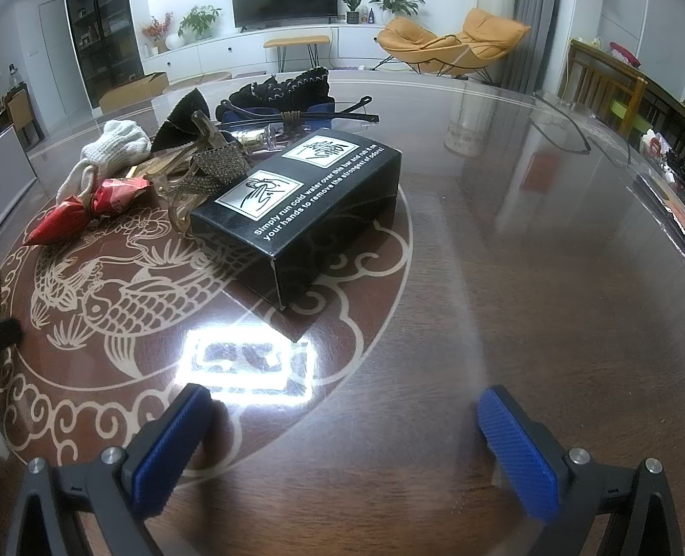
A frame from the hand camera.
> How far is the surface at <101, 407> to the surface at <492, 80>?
289.2 cm
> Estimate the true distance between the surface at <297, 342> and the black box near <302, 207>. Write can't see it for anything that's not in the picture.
6.2 cm
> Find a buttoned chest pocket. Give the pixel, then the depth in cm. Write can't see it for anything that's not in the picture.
can't see it
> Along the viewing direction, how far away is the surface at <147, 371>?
12.9 cm
